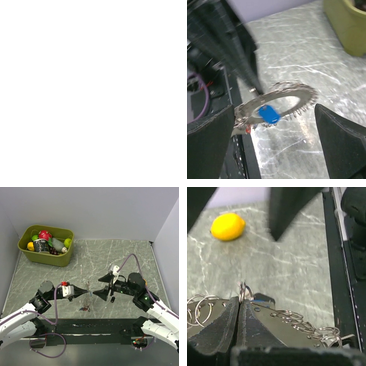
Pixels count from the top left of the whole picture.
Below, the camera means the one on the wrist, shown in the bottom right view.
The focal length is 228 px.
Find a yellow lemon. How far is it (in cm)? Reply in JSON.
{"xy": [227, 227], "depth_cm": 56.7}
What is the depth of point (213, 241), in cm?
61.7
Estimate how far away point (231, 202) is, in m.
0.774
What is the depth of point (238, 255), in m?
0.556
